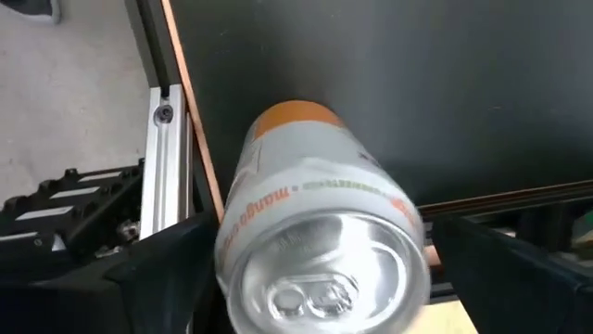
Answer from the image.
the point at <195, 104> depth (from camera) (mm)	179
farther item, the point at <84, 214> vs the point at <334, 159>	point at <84, 214>
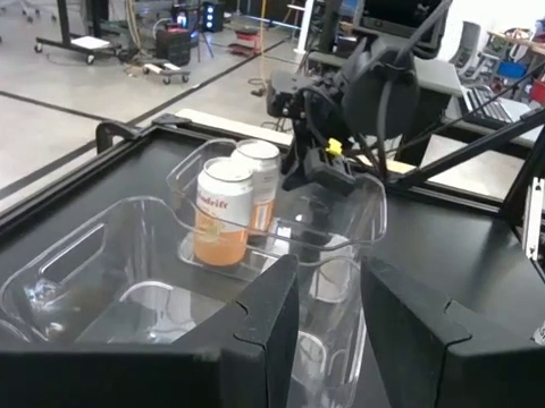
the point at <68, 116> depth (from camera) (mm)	3275
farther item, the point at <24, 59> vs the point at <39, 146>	point at <24, 59>
